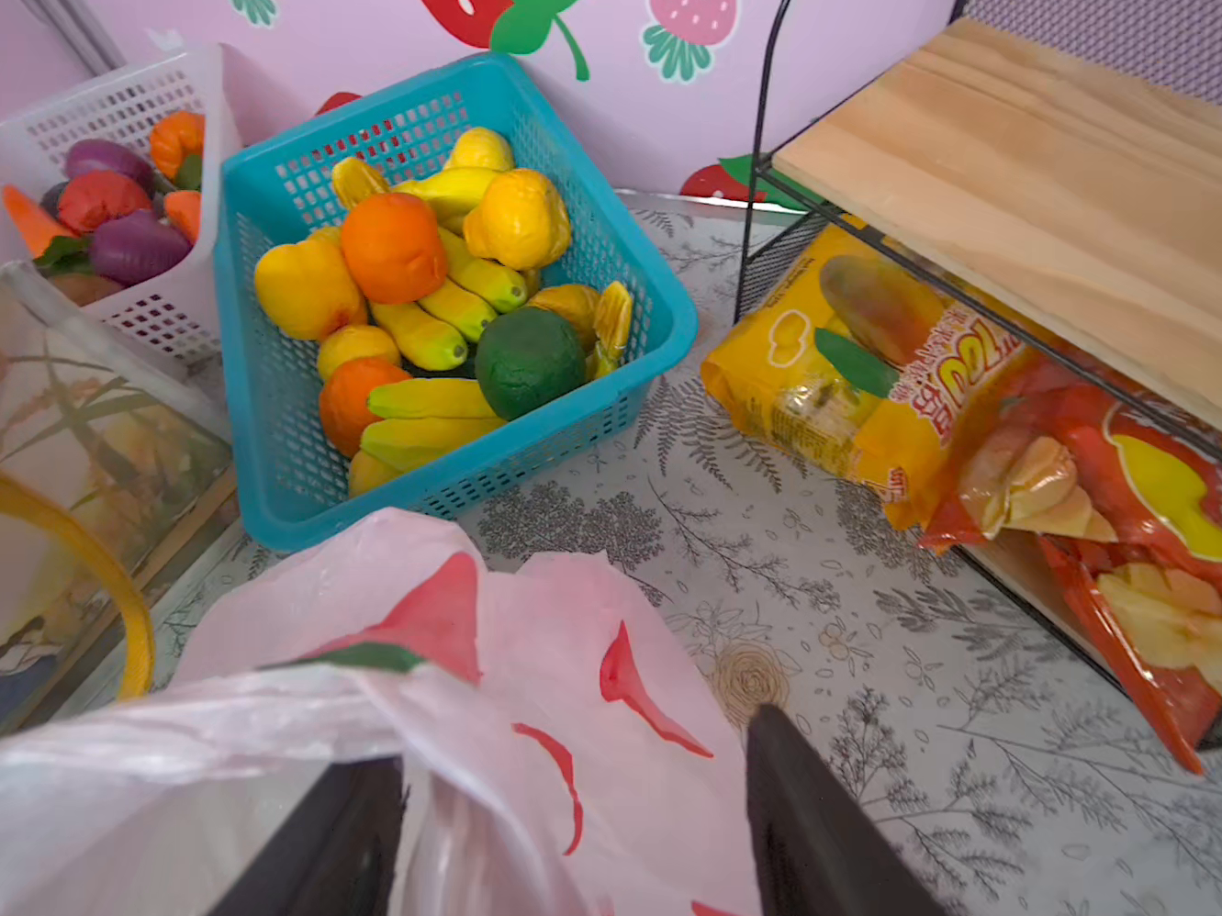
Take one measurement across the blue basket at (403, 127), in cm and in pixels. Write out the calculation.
Physical size: about 26.4 cm
Edges: (228, 390), (623, 206)
Apparent size = sqrt((623 - 228)^2 + (390 - 206)^2) = 436 px
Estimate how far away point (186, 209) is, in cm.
57.4
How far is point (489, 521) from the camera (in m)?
0.41
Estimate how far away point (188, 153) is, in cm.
61.2
